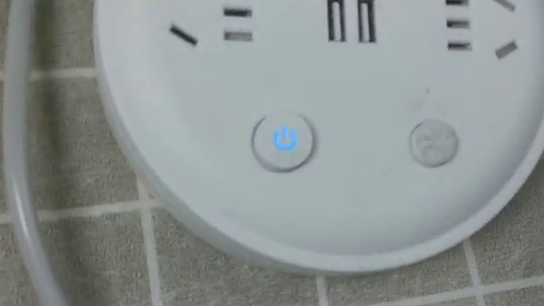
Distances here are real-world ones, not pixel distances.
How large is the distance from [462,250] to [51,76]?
0.432 feet

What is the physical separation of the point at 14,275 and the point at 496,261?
0.141m

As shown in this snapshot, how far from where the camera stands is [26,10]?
22.1cm

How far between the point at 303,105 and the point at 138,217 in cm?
5.7

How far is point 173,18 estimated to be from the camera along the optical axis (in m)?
0.206

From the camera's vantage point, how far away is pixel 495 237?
0.247m

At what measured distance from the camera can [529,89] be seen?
228 mm

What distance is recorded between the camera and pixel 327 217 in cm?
20.5

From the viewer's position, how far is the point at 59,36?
0.229 metres

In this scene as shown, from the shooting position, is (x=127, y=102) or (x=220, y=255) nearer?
(x=127, y=102)

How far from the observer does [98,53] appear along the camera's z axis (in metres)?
0.206

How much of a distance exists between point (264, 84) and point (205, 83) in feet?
0.051

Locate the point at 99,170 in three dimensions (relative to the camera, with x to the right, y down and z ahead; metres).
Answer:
(-0.048, 0.005, 0.224)

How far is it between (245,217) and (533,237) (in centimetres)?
10.2

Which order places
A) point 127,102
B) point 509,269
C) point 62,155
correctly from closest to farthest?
point 127,102
point 62,155
point 509,269

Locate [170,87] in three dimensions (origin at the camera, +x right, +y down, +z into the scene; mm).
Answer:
(-25, -16, 203)

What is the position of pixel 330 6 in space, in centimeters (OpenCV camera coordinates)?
(1.6, -3.9, 21.7)

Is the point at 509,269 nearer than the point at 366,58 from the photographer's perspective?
No

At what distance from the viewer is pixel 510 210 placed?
250mm

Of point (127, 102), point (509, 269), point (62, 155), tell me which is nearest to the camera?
point (127, 102)

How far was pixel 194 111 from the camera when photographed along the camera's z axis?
202mm

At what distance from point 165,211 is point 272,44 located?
0.184 ft

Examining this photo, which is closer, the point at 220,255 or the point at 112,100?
the point at 112,100
